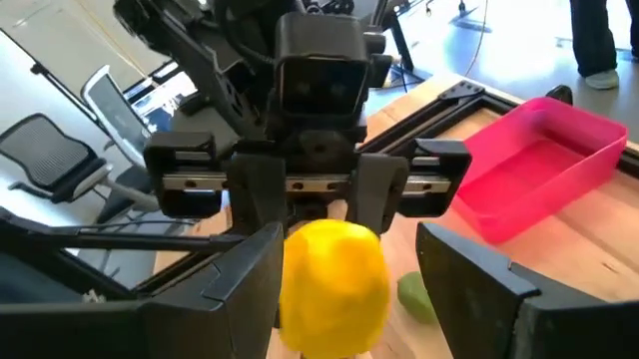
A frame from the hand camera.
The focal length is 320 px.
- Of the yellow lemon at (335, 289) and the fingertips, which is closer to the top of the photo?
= the fingertips
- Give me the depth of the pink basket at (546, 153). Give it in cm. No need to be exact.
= 44
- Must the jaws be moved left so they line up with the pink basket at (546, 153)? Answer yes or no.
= no
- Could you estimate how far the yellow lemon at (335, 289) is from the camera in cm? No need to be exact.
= 11
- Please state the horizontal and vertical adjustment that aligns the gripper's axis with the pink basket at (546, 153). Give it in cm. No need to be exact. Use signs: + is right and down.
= 29, 6
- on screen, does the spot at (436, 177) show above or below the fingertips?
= above
